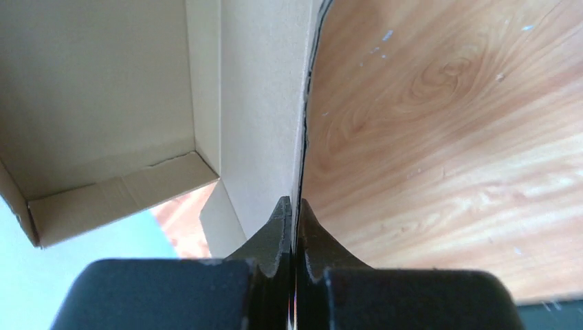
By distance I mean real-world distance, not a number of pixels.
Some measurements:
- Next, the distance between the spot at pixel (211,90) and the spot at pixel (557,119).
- About 27.4 cm.
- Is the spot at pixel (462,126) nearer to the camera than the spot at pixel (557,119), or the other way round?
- The spot at pixel (557,119), I think.
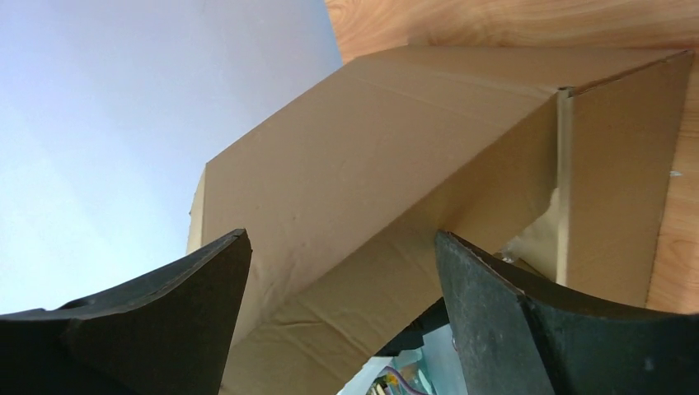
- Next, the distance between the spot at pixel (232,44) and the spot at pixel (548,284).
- About 64.8 cm.
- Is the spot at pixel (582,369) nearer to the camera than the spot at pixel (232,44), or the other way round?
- The spot at pixel (582,369), I think.
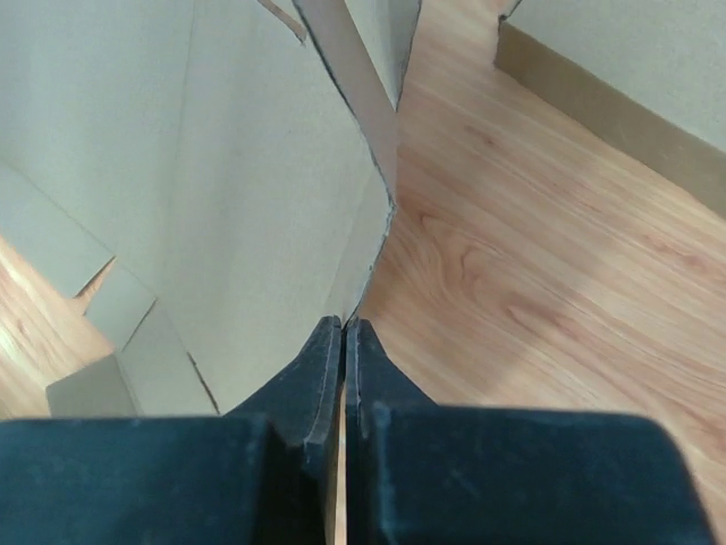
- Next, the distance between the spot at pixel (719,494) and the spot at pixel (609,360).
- About 9.3 cm.
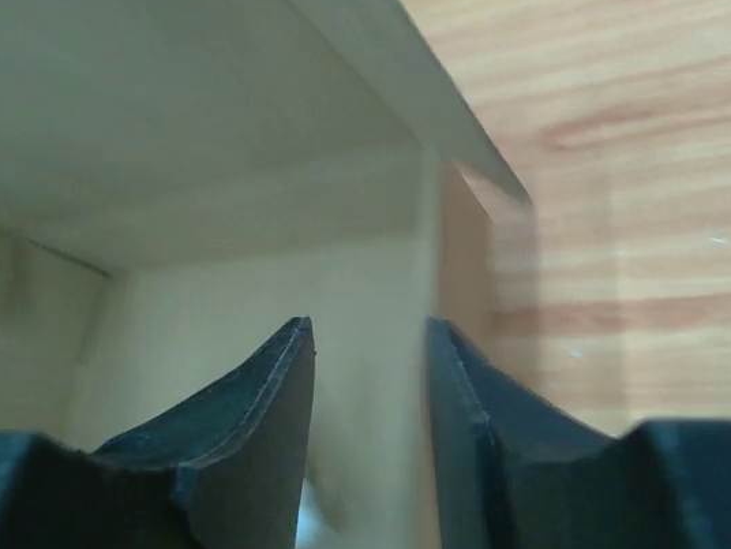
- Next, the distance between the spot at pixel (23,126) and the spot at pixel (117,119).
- About 3.9 cm.
